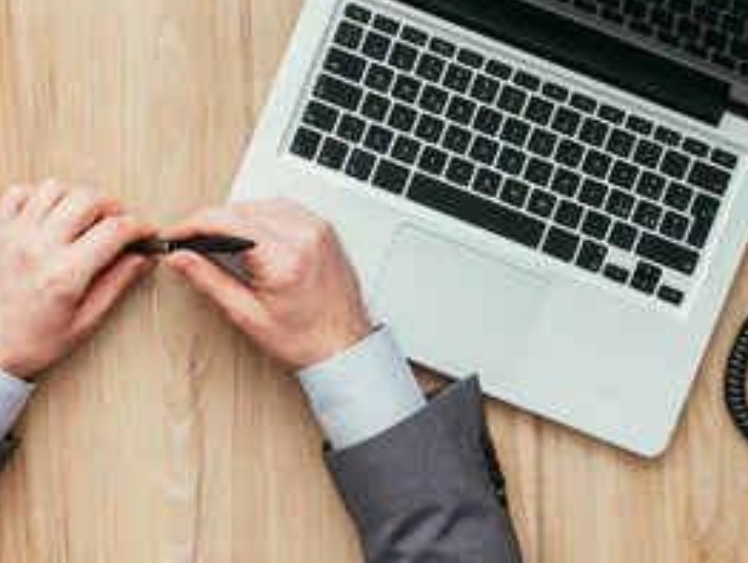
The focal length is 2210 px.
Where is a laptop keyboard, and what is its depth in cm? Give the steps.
Pixel: (515, 152)
Edge pixels: (321, 72), (709, 232)
Apparent size = √((709 − 321)² + (232 − 72)²) = 420 px
True size ≈ 27.6 cm
Depth = focal length × true size / apparent size = 2210 × 27.6 / 420 = 145.2 cm
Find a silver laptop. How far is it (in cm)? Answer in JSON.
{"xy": [541, 135], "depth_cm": 145.4}
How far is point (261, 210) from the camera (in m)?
1.443
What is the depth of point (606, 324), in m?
1.453
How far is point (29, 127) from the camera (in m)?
1.473
